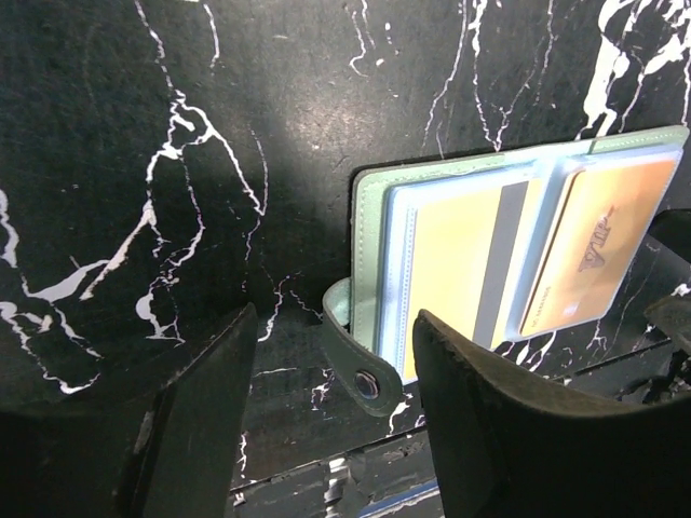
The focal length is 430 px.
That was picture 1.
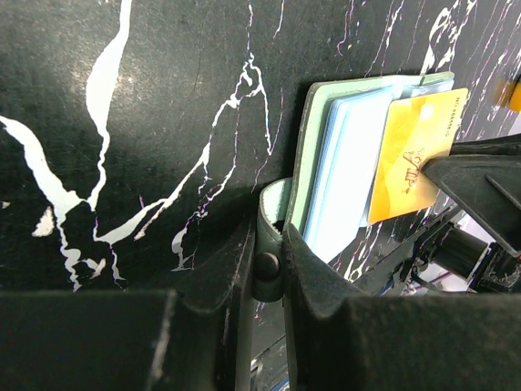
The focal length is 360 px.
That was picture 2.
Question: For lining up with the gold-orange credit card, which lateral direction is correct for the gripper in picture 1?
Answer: right

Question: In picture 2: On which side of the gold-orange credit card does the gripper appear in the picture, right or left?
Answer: left

